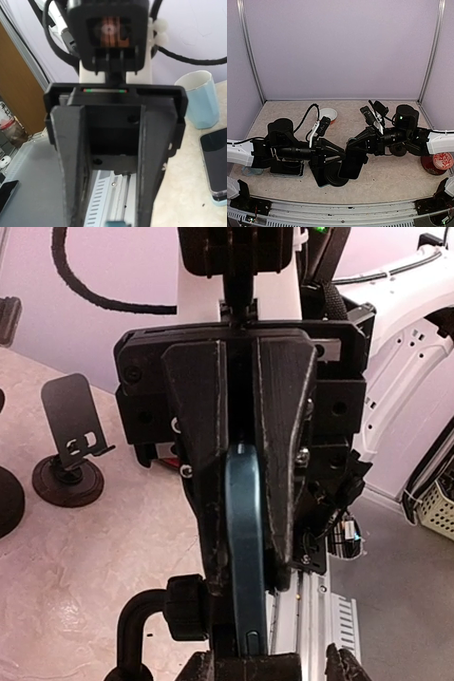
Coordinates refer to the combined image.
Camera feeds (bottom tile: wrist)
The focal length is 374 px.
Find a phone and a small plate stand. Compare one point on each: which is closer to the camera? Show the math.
Phone: at (244, 533), depth ≈ 8.2 cm
Small plate stand: at (71, 428), depth ≈ 36.8 cm
Depths: 8.2 < 36.8
Closer: phone
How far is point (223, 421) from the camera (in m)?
0.102
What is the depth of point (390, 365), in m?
0.421
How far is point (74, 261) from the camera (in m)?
0.558
